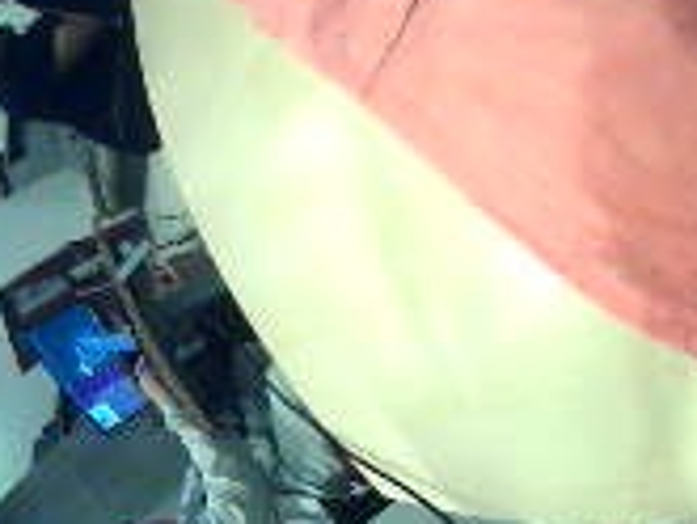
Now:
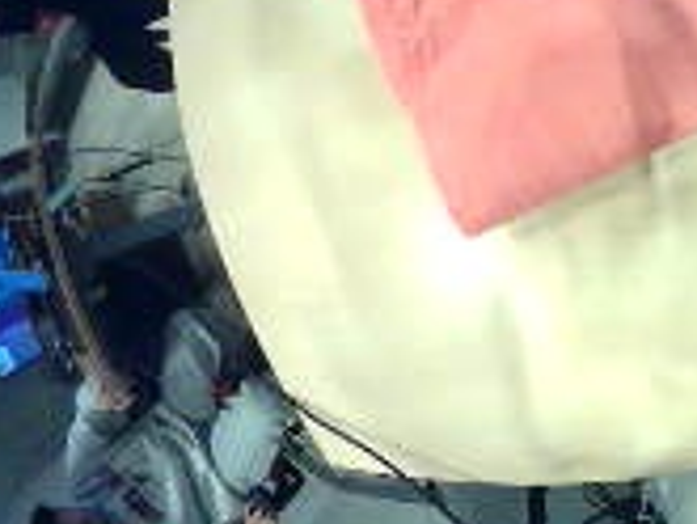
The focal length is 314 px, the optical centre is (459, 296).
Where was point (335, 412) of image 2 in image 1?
[368, 445]
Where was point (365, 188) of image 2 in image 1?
[307, 196]
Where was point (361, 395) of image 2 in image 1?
[382, 428]
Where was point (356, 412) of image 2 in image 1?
[385, 445]
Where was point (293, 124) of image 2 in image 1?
[241, 152]
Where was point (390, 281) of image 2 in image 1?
[362, 297]
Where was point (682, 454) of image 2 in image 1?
out of view
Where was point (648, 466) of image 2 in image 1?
out of view
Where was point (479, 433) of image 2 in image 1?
[516, 472]
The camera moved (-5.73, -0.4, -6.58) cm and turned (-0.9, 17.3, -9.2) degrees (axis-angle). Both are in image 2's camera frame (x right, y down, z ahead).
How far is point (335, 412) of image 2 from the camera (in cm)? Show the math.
Same point in image 1: (368, 445)
Lens distortion: too large to triangulate
Estimated depth: about 30.3 cm
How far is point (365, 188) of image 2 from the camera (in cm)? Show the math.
Same point in image 1: (307, 196)
Lens distortion: too large to triangulate
Estimated depth: about 19.6 cm
